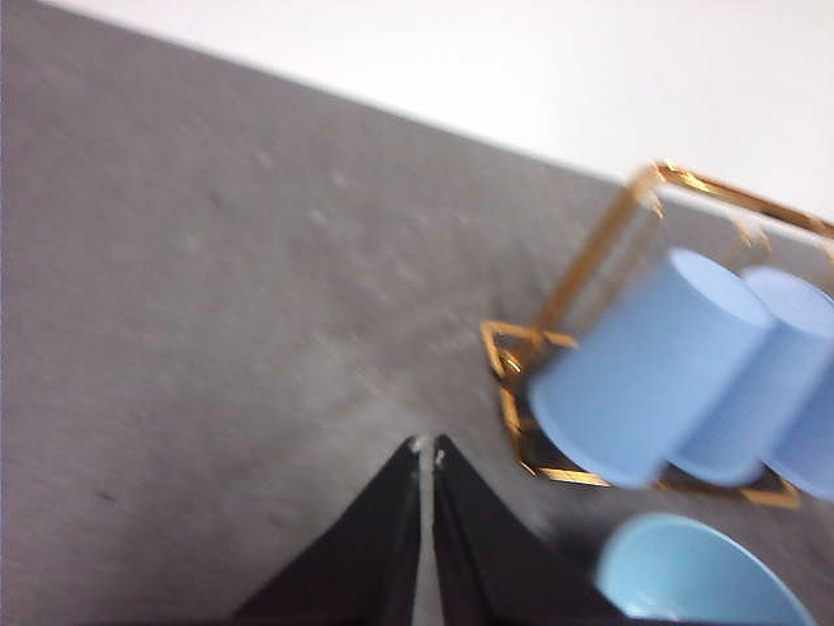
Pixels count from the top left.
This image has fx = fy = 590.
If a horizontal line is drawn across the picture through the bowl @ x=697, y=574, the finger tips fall above it.
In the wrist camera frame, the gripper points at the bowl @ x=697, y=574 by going down.
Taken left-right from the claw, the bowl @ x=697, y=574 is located 13.5 cm to the right.
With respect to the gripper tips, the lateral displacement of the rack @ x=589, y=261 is 9.2 cm to the right.
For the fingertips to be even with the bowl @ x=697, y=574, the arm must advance 12.9 cm.
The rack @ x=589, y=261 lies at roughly 33.9 cm from the camera.
